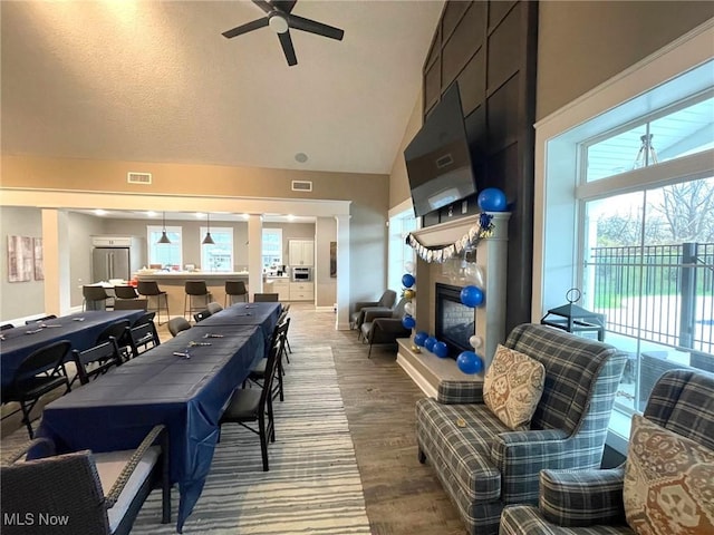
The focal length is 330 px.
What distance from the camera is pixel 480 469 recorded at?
62.5 inches

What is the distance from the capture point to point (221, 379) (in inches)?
86.8

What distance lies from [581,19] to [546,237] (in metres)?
1.40

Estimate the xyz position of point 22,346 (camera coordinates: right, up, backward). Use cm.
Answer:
(-290, -68, -285)

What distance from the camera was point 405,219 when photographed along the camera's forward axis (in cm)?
654

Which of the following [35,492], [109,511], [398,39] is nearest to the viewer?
[35,492]

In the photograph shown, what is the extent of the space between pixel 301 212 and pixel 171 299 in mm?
3636

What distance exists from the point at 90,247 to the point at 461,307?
33.0ft

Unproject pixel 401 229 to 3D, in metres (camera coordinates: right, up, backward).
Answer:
(0.90, 0.79, -6.73)

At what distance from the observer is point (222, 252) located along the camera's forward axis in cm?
1065

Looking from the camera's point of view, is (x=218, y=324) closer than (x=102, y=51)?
Yes

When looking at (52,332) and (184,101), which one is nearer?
(52,332)

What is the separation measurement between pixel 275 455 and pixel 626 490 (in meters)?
2.11

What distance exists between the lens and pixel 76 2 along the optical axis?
4004mm

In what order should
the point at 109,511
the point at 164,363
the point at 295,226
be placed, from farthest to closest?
1. the point at 295,226
2. the point at 164,363
3. the point at 109,511

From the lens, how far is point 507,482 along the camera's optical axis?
5.21 ft

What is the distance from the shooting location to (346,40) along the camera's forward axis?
14.5 ft

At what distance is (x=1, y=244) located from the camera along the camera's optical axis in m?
6.52

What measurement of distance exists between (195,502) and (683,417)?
2424mm

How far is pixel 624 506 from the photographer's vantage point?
4.13 feet

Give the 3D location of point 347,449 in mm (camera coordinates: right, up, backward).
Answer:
(-73, -1408, -2533)

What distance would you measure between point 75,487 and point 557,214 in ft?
9.82

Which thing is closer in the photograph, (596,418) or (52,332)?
(596,418)
